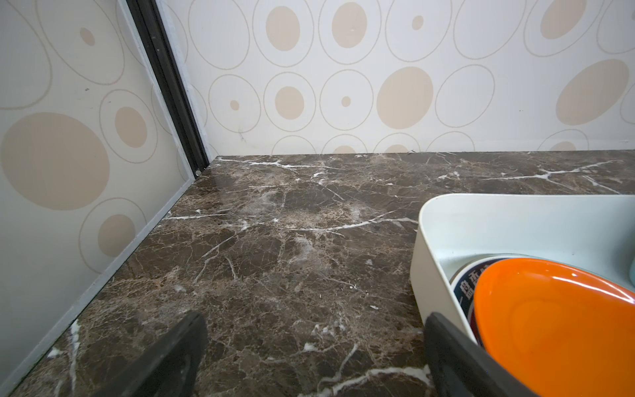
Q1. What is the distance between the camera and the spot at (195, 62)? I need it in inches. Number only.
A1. 16.4

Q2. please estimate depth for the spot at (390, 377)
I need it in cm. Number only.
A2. 16.9

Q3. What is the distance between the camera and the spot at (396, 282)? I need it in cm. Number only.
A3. 23.2

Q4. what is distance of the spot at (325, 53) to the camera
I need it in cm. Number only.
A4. 39.8

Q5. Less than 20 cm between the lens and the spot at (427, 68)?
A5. No

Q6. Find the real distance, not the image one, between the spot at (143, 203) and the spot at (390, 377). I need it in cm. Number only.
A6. 42.2

